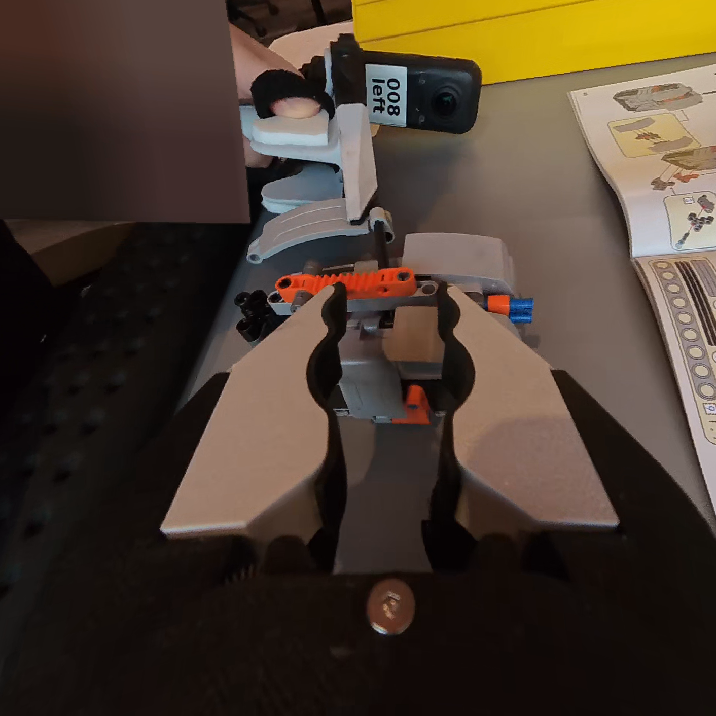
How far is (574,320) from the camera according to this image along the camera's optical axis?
0.19 m

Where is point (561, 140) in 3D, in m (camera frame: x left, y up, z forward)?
(-0.142, 0.153, 0.256)

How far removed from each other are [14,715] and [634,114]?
1.189 feet

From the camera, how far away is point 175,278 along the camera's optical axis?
10.31 inches

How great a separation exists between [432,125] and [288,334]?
0.24 meters

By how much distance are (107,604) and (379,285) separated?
11.2 centimetres

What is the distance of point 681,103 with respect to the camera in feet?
0.78

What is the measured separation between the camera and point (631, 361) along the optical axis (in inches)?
6.64

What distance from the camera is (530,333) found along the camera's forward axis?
19.1 centimetres

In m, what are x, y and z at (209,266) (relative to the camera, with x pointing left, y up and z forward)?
(0.091, 0.060, 0.263)

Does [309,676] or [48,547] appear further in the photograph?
[48,547]

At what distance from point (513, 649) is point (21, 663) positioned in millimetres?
58

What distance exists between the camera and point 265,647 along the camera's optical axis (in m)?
0.05

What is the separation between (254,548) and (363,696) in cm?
2.8

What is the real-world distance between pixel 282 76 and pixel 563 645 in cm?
23.8

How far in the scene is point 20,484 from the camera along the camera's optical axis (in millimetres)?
208

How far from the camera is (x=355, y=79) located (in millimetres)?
194

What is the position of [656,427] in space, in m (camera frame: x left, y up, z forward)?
(-0.119, -0.026, 0.153)

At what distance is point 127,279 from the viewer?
10.82 inches
